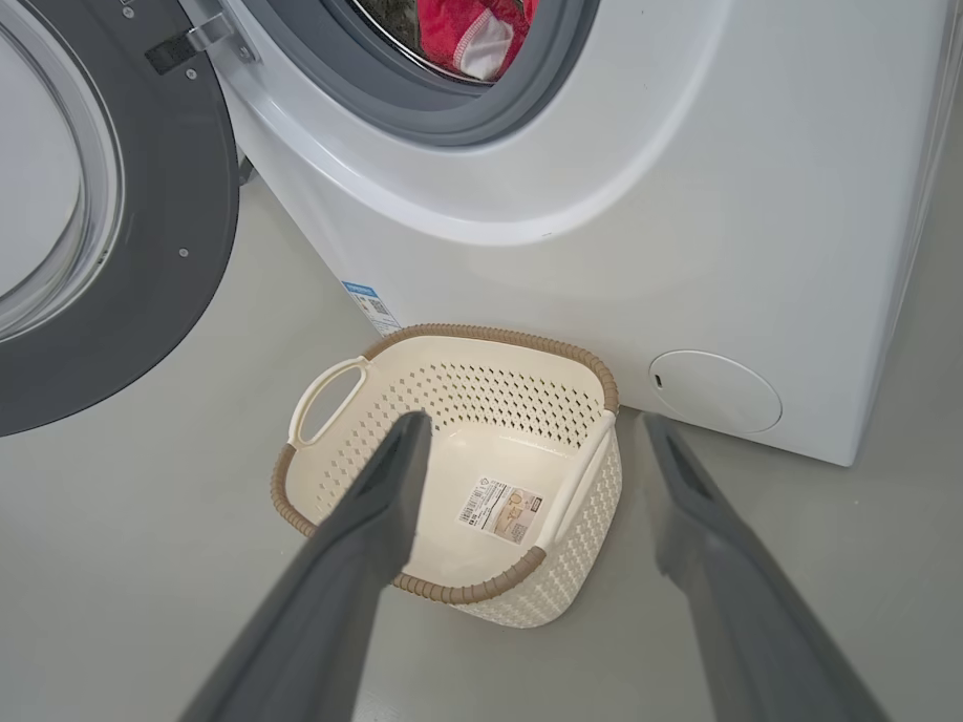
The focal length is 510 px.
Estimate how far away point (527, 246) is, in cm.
39.9
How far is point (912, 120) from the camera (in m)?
0.206
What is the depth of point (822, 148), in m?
0.233
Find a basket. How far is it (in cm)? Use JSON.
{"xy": [513, 393], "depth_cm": 52.0}
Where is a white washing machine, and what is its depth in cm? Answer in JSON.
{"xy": [648, 200], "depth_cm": 30.9}
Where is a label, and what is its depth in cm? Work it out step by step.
Position in the image: (499, 510)
Edge pixels: (492, 533), (509, 484)
Apparent size = √((509 - 492)² + (533 - 484)²) = 52 px
Physical size ≈ 4.9 cm
Distance from the camera = focal length × physical size / apparent size = 510 × 4.9 / 52 = 48.1 cm
